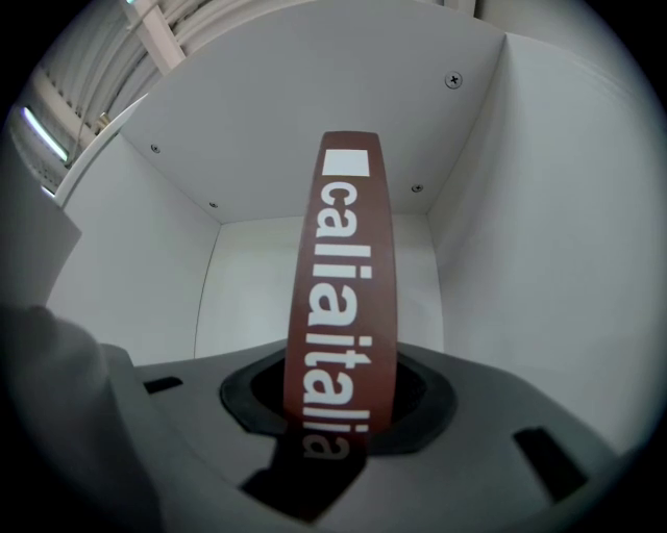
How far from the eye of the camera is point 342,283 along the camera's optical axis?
0.072 m

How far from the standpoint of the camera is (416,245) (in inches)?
7.70

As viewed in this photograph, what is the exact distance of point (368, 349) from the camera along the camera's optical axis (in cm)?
6.2

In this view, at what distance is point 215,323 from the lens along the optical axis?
0.203 metres

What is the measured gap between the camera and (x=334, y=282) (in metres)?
0.072

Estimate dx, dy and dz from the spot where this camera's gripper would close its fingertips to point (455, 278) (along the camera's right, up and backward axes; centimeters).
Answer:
(13.6, 3.6, -3.9)

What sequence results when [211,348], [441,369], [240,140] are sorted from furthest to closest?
[211,348], [240,140], [441,369]

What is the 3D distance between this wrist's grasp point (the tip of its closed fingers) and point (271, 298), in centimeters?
12.4

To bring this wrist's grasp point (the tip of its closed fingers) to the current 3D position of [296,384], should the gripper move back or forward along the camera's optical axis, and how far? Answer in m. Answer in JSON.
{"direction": "back", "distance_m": 0.049}

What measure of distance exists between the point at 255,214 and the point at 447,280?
28.6cm

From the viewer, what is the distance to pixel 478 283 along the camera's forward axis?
0.110m

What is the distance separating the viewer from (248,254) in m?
0.225

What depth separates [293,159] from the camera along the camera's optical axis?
5.58 inches

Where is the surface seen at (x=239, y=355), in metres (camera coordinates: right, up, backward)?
(-0.050, -0.048, -0.067)

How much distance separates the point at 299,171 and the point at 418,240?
0.171m

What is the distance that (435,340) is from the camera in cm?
16.2

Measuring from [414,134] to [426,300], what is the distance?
17.8 cm

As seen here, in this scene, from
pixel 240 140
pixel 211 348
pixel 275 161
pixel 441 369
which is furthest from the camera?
pixel 211 348

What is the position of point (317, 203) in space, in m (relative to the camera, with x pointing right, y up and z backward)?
(-0.010, 0.033, -0.084)

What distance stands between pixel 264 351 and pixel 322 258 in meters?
0.061

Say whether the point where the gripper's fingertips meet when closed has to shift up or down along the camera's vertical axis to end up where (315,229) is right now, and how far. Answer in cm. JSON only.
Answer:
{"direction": "up", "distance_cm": 7.0}

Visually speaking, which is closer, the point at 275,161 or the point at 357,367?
the point at 357,367

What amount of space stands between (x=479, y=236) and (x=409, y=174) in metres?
0.096

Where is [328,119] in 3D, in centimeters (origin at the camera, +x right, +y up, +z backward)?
(-0.6, 11.7, -10.2)

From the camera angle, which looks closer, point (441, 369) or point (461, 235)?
point (441, 369)

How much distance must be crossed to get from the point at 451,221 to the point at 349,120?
0.145 m
